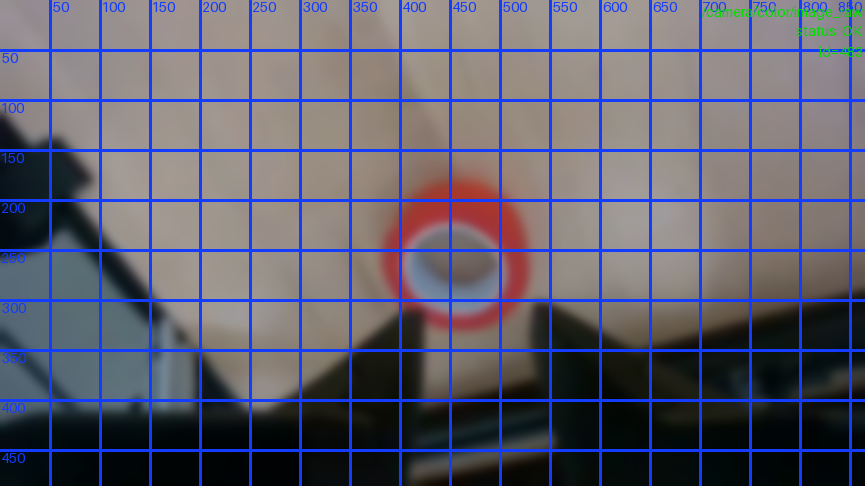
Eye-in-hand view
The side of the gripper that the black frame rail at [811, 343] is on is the right.
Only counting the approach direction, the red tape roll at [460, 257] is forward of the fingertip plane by 3in.
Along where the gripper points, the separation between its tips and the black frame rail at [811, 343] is 2in.
